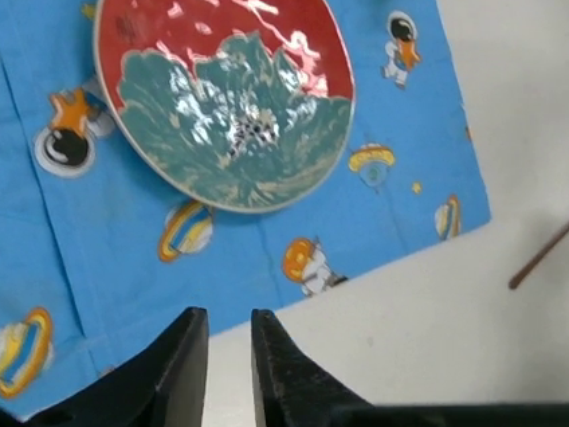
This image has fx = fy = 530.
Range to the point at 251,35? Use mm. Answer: 424 mm
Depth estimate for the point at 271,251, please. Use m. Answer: 0.416 m
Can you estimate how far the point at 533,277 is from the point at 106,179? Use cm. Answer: 48.0 cm
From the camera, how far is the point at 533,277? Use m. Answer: 0.601 m
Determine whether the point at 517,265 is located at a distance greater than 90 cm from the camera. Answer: No
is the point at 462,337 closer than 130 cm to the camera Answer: Yes
